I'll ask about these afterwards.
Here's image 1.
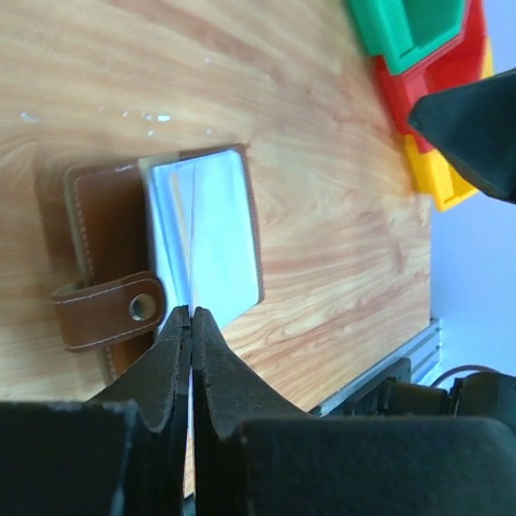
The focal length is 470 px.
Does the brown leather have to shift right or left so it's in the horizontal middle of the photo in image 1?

right

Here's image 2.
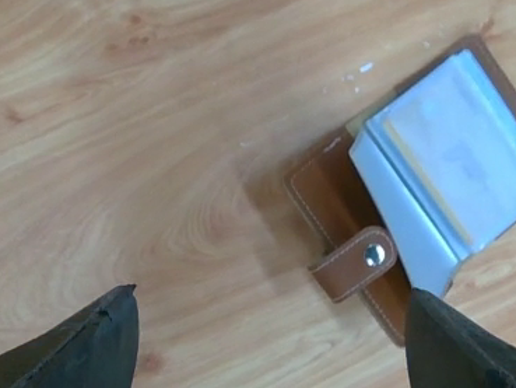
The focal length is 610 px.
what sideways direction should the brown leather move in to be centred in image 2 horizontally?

left

